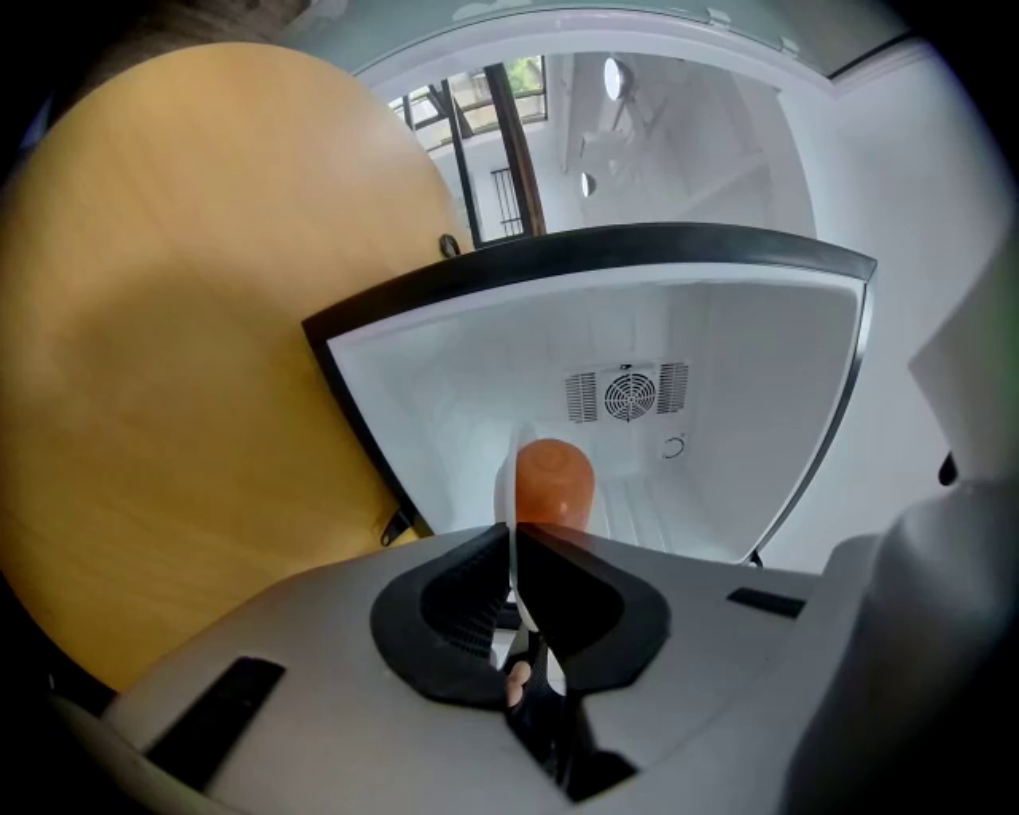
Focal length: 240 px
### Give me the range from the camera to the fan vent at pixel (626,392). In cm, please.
About 34.9 centimeters from the camera.

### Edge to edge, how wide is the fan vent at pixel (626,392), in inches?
About 3.1 inches across.

